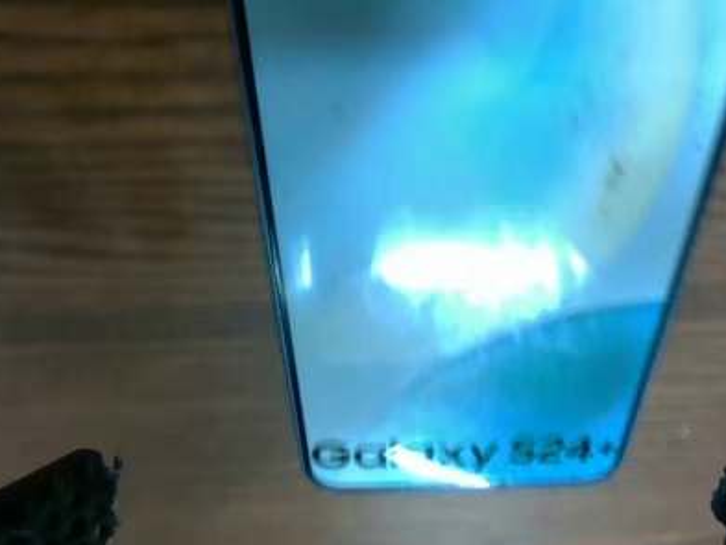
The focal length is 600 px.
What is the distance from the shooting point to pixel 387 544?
0.176 metres

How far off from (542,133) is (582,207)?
0.052ft

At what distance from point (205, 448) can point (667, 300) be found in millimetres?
112

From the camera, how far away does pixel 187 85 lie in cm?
9.9

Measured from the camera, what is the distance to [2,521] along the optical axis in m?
0.073

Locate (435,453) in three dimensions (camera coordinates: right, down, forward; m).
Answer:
(0.017, 0.041, 0.136)

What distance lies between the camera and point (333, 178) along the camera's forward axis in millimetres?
99

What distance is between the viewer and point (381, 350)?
119 millimetres

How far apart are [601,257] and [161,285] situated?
8.5 cm

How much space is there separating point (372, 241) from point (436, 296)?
17 mm

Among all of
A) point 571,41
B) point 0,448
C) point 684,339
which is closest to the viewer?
point 571,41

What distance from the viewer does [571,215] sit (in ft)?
0.329

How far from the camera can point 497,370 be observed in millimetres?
121

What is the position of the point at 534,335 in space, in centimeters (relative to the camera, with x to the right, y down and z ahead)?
(3.4, 1.2, 11.5)

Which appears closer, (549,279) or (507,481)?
(549,279)

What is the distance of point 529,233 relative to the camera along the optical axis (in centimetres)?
10.3

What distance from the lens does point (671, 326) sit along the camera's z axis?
0.415 ft

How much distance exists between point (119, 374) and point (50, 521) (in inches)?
2.30

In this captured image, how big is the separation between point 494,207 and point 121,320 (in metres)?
0.081

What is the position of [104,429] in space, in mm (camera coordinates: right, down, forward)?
(-62, 38, 149)

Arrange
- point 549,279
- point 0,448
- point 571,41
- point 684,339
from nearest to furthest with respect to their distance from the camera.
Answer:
point 571,41 < point 549,279 < point 684,339 < point 0,448

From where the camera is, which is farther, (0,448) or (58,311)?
(0,448)

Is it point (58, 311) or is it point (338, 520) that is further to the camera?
point (338, 520)
